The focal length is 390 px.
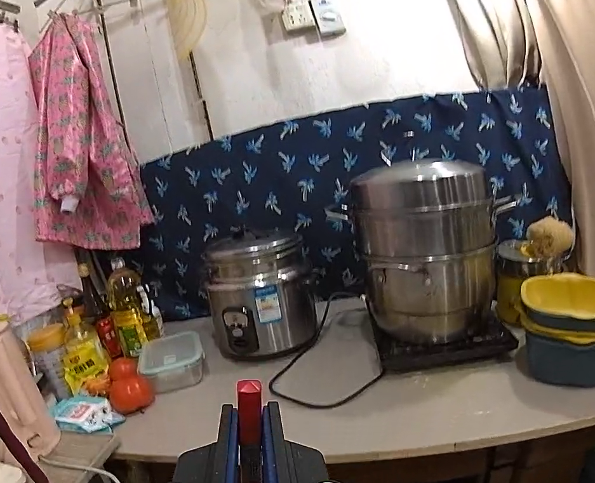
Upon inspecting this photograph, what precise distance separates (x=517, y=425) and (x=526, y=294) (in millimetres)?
245

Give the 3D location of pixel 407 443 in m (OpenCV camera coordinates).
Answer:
(0.170, 0.287, 0.507)

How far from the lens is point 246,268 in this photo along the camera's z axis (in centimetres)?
82.4

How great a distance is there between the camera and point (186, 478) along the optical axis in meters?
0.07

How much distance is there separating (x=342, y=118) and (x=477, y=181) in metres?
0.45

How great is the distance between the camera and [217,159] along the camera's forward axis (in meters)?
1.06

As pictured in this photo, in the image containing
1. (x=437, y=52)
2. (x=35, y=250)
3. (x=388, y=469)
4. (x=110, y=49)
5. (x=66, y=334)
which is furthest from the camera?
(x=110, y=49)

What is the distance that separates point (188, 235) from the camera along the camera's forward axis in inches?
44.51

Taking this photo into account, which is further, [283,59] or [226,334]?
[283,59]

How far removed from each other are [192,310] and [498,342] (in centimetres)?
90.8

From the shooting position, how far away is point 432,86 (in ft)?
3.50

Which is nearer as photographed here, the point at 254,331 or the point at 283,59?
the point at 254,331

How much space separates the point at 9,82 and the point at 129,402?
3.222 feet

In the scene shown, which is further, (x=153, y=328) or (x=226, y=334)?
(x=153, y=328)

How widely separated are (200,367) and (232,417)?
2.479 ft

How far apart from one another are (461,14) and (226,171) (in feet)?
2.79

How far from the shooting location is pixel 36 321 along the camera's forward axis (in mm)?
897

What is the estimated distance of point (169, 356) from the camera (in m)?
0.80

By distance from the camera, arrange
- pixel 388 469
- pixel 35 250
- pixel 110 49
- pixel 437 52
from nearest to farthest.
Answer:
pixel 388 469 → pixel 35 250 → pixel 437 52 → pixel 110 49

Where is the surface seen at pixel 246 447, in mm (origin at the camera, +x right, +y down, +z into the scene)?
(-14, 58, 100)

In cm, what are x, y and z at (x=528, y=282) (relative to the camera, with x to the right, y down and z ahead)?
(45.4, 5.8, 67.6)

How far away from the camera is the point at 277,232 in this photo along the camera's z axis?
0.91 m

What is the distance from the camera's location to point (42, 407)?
0.55 m
